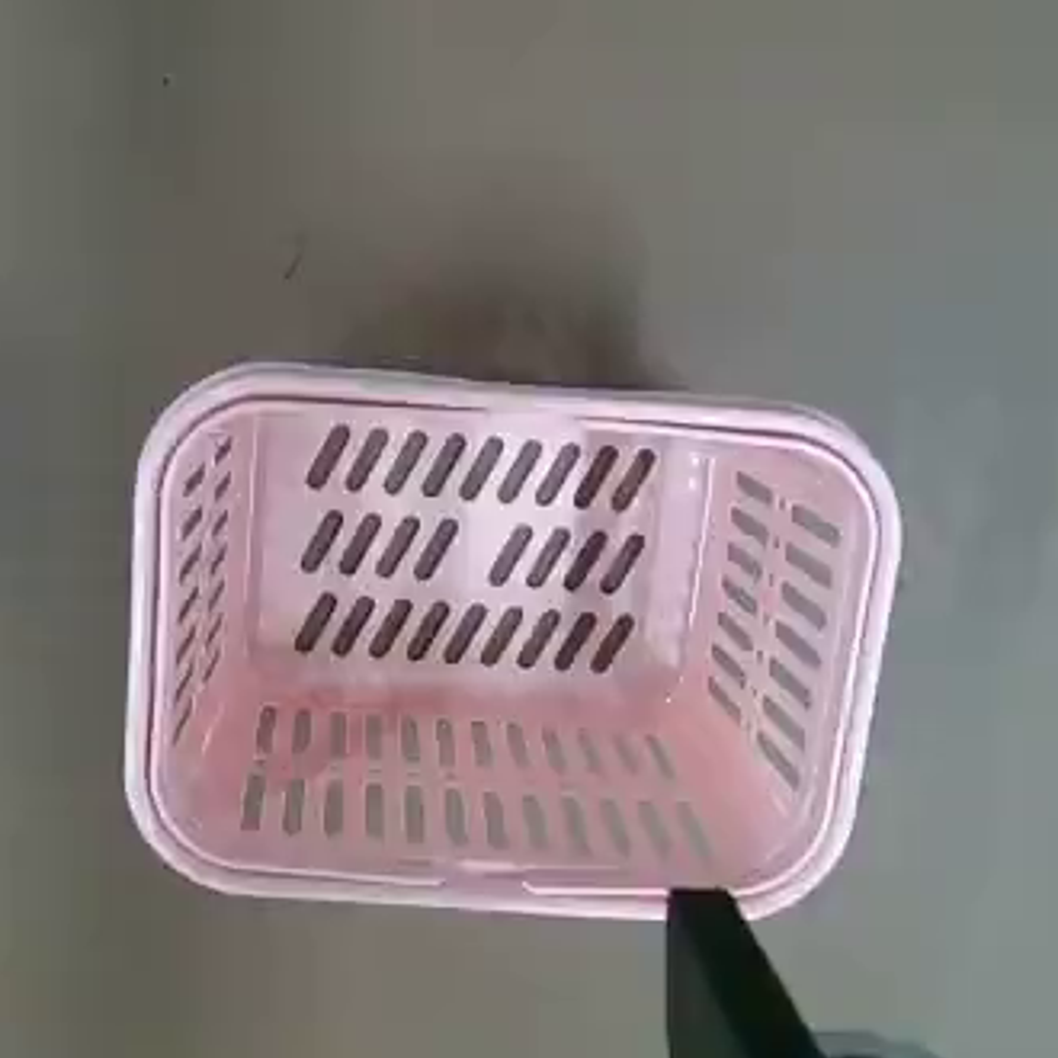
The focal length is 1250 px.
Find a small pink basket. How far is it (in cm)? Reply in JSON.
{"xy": [492, 649], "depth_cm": 61.3}
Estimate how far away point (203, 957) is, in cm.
64.2
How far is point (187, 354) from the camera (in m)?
0.58
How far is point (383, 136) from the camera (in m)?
0.56
